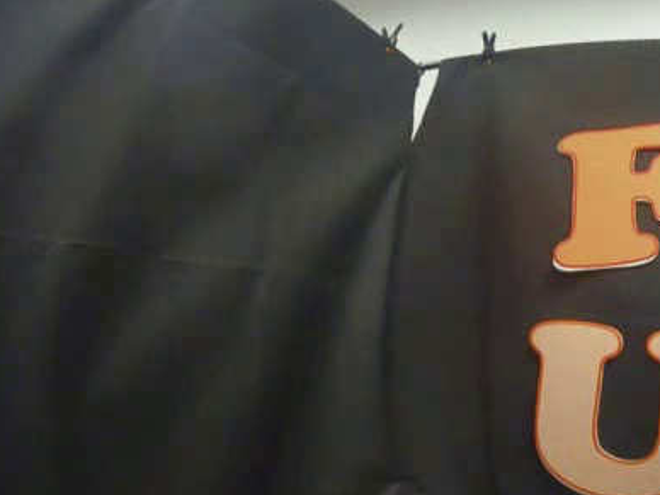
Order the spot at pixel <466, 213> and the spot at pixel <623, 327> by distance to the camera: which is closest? spot at pixel <623, 327>
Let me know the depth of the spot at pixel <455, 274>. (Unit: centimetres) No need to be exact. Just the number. 96
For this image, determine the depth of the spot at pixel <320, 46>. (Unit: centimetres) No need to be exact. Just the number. 102
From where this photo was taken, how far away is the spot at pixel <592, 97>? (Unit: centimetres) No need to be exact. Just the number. 94
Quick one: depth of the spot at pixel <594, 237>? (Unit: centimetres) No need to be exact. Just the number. 83
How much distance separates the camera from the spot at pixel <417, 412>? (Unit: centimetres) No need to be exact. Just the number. 88
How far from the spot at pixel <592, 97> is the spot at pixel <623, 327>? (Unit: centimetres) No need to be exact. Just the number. 53
